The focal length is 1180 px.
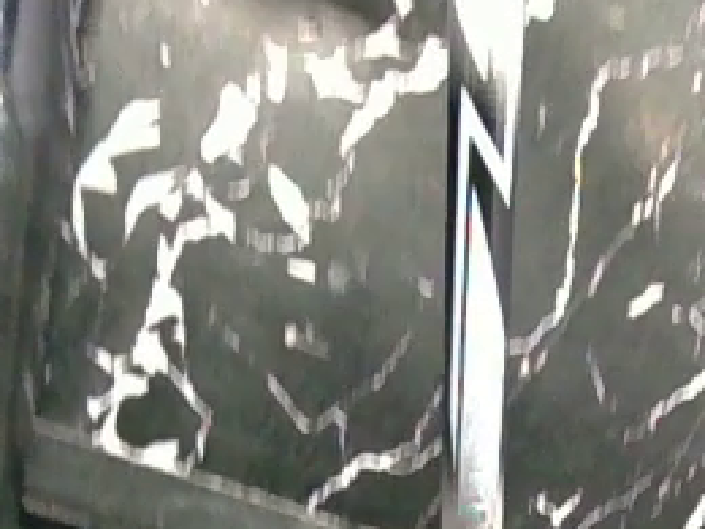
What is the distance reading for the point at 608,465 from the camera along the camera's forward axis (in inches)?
11.34

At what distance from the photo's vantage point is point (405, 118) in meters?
0.241

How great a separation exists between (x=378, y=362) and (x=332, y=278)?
24 mm

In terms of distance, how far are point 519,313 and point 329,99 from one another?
0.215 feet

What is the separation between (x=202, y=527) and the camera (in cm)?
29.8

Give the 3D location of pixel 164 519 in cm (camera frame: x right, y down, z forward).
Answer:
(-4.7, 6.4, 29.7)

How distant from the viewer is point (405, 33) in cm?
23.3

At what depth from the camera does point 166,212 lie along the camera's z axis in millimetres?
251

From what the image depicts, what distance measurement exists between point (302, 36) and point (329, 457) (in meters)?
0.103

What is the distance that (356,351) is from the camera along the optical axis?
0.885ft

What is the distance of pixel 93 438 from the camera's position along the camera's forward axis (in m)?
0.280

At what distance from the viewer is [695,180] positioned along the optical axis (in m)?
0.249

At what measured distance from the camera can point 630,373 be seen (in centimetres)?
27.4

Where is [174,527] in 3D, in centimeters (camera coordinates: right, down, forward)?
(-4.5, 6.7, 29.8)

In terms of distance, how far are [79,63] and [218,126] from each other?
0.028 meters

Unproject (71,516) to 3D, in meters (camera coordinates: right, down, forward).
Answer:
(-0.070, 0.063, 0.297)
